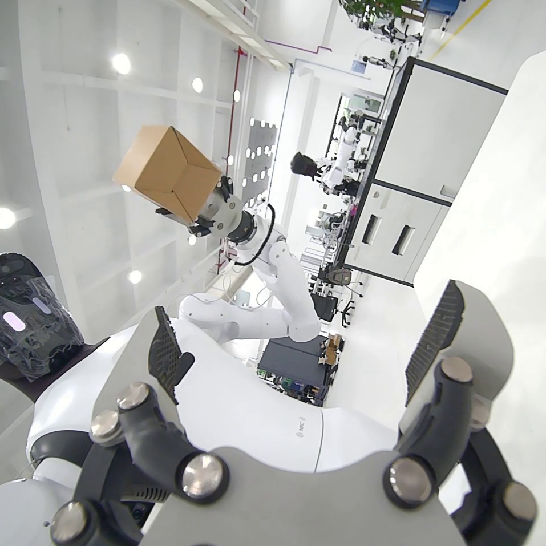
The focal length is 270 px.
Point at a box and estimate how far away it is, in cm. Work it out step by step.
Pixel: (162, 166)
Opposite edges: (152, 201), (188, 140)
Size in the image = √((188 - 152)² + (201 - 140)²) = 71 px
True size ≈ 8.2 cm
Distance = focal length × true size / size in the image = 270 × 8.2 / 71 = 31.2 cm
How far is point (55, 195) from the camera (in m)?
3.082
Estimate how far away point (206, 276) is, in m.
6.288
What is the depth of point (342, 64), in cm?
560.7
